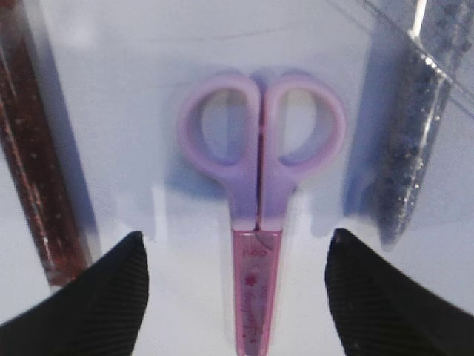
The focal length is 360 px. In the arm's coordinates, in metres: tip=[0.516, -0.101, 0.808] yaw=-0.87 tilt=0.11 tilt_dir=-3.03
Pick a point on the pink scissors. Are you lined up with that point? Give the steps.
Pink scissors: pixel (259, 183)
Going straight down, the gripper lands at: (236, 225)
Offset right in the picture ≈ 0.008 m
Offset up in the picture ≈ 0.016 m
Picture right, in the arm's axes = (cos(yaw), sin(yaw)) = (cos(-0.87), sin(-0.87)) = (0.645, -0.764)
Picture up, in the arm's axes = (-sin(yaw), cos(yaw)) = (0.764, 0.645)
Move = offset right × picture right + offset up × picture up = 0.008 × (0.645, -0.764) + 0.016 × (0.764, 0.645) = (0.017, 0.004) m
Target = tip + move = (0.516, -0.101) + (0.017, 0.004) = (0.533, -0.097) m
Length of the move = √(0.017² + 0.004²) = 0.017 m
Lined up (within 0.02 m)? 0.017 < 0.02, so yes
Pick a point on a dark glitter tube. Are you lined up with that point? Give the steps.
Dark glitter tube: pixel (27, 141)
Going straight down, the gripper lands at: (236, 225)
Offset right in the picture ≈ -0.063 m
Offset up in the picture ≈ 0.032 m
Picture right, in the arm's axes = (cos(yaw), sin(yaw)) = (cos(-0.87), sin(-0.87)) = (0.645, -0.764)
Picture up, in the arm's axes = (-sin(yaw), cos(yaw)) = (0.764, 0.645)
Move = offset right × picture right + offset up × picture up = -0.063 × (0.645, -0.764) + 0.032 × (0.764, 0.645) = (-0.016, 0.069) m
Target = tip + move = (0.516, -0.101) + (-0.016, 0.069) = (0.500, -0.032) m
Length of the move = √((-0.016)² + 0.069²) = 0.071 m
Lined up (within 0.02 m)? 0.071 ≥ 0.02, so no
